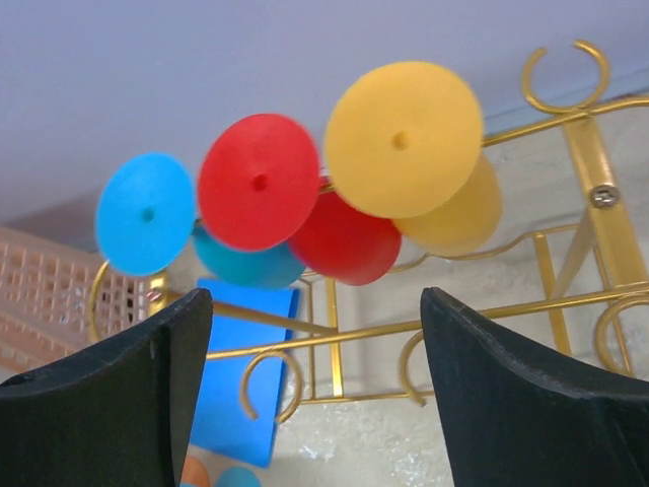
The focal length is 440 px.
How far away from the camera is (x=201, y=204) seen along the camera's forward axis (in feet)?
0.79

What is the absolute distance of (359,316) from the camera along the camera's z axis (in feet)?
1.80

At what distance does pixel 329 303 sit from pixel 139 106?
310mm

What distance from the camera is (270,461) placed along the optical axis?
54.0 cm

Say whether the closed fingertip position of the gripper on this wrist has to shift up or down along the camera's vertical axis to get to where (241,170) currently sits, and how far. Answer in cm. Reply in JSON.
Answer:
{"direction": "up", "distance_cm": 5.6}

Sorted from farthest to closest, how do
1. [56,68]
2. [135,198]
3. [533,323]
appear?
[533,323] → [56,68] → [135,198]

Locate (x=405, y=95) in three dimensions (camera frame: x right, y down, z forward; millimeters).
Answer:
(37, -69, 206)

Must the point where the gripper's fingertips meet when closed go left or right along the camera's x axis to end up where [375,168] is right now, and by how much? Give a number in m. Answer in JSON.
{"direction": "right", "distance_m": 0.027}

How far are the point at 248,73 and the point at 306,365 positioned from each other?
350mm

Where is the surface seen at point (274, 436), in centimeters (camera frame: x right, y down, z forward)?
(-6.3, 24.3, 54.7)

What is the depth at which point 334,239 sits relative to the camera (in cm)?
30.5

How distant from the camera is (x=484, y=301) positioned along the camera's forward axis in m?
0.50

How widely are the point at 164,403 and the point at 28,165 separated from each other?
1.850ft

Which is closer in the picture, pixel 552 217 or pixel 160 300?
pixel 160 300

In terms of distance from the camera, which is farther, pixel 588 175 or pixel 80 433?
pixel 588 175

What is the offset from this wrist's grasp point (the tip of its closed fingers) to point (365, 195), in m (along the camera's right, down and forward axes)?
(0.022, -0.040, 0.059)

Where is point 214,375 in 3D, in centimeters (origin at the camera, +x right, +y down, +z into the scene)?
(-15.0, 18.1, 59.6)

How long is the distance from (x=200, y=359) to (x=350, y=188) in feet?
0.37

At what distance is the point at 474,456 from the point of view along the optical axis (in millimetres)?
100

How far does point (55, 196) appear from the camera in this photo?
623mm

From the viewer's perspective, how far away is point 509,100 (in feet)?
1.75

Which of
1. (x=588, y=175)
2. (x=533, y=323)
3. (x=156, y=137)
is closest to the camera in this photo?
(x=588, y=175)

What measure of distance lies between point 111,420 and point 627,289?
0.17m

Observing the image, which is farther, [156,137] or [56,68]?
[156,137]

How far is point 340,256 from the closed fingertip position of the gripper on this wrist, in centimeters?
16.7

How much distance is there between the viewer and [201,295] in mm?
136

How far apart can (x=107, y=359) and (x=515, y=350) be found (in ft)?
0.27
